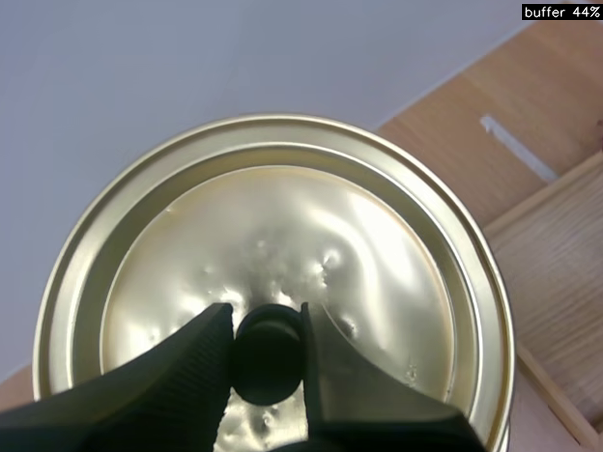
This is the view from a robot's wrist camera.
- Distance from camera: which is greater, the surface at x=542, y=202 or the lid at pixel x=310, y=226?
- The surface at x=542, y=202
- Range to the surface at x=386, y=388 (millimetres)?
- 66 mm
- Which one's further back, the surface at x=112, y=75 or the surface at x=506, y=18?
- The surface at x=112, y=75
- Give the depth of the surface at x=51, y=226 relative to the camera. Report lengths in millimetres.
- 436 mm
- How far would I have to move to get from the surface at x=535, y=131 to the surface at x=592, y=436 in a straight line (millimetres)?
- 253 mm
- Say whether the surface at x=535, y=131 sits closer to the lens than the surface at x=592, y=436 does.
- Nope
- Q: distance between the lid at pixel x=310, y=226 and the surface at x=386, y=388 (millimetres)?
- 98 mm
